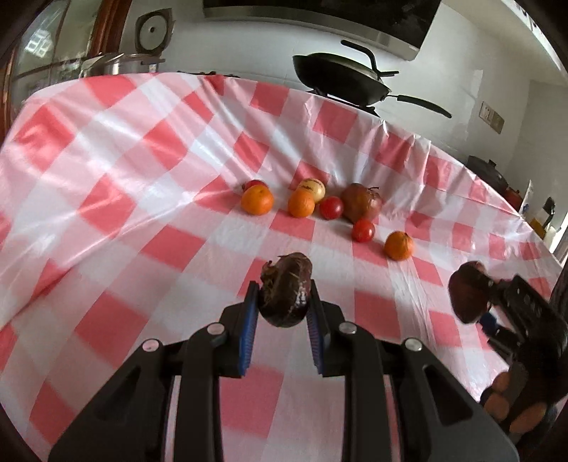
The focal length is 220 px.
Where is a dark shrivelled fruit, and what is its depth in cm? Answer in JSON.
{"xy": [287, 281], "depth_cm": 10.1}
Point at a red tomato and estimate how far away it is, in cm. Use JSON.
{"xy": [364, 230], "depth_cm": 29.1}
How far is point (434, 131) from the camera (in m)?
0.72
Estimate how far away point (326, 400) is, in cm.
12.6
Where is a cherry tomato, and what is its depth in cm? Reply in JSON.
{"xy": [251, 183], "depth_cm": 30.9}
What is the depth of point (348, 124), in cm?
29.8
